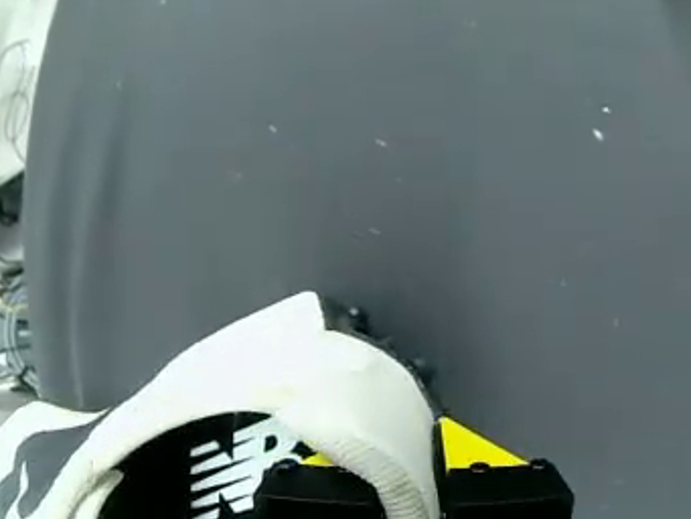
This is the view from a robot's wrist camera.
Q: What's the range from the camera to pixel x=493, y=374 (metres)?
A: 0.174 m
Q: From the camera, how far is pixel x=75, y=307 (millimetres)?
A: 221 mm
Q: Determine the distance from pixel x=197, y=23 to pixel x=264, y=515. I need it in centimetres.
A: 23.9 cm
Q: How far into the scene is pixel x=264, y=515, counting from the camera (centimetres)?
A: 7.7 cm
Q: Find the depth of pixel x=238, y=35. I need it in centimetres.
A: 20.3 cm
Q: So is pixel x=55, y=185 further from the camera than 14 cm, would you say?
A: yes
